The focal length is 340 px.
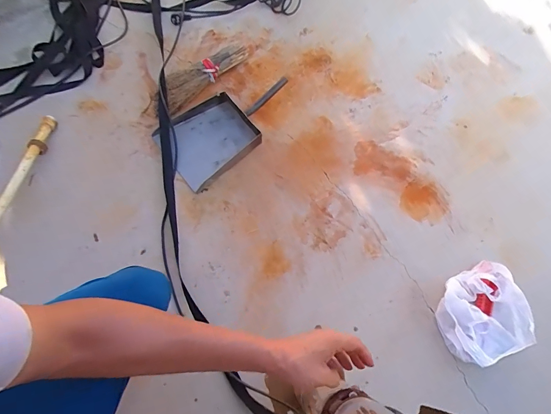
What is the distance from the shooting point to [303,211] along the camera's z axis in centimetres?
91.0

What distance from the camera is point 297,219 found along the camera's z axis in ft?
2.962

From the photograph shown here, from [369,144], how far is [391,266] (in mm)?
351

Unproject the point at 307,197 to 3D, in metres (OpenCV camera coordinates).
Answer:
(0.087, -0.026, 0.920)

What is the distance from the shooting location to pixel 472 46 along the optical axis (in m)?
1.114

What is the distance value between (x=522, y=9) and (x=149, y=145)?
52.00 inches

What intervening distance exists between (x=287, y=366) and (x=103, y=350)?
20.6 centimetres

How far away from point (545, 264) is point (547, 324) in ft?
0.483

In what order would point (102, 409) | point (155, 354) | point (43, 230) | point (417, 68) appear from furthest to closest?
point (417, 68)
point (43, 230)
point (102, 409)
point (155, 354)

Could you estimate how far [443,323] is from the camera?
2.710 ft

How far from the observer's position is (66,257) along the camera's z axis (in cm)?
81.0

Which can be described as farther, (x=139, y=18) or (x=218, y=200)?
(x=139, y=18)

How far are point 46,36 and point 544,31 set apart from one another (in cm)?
156.7

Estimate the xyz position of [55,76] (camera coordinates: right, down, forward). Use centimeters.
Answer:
(-60.3, -35.7, 92.6)

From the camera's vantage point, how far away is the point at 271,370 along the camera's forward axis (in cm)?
41.0

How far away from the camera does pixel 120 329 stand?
338 mm

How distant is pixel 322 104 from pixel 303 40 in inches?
8.41

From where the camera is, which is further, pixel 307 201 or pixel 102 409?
pixel 307 201

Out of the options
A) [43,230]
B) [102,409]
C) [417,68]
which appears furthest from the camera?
[417,68]

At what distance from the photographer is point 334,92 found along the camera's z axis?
103.0cm

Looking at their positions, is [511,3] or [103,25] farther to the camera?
[511,3]

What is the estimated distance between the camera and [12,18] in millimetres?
934

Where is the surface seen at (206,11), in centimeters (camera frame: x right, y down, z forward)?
(-20.0, -56.6, 97.8)
